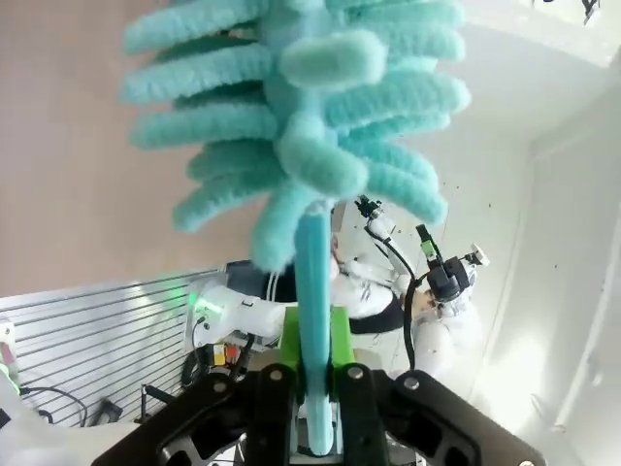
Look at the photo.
Is the teal duster located at <310, 116> nearer than 0.053 m to the camera or not? Answer in JSON.
Answer:
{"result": false}
depth from camera for the surface at <592, 323>
[meters] Answer in JSON.
Answer:
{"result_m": 1.61}
the surface at <561, 437> further from lens than the surface at <392, 358>
Answer in JSON.
Answer:
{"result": false}
The surface at <122, 295> to the teal duster located at <310, 116>, how far? [meters] Answer in JSON.
Answer:
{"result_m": 0.76}
In this picture, how far from the camera is the surface at <49, 192>? [meters] Answer in JSON.
Answer:
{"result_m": 0.34}
Determine whether the surface at <122, 295> or the surface at <501, 102> is closer to the camera. Answer in JSON.
Answer:
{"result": "surface at <122, 295>"}
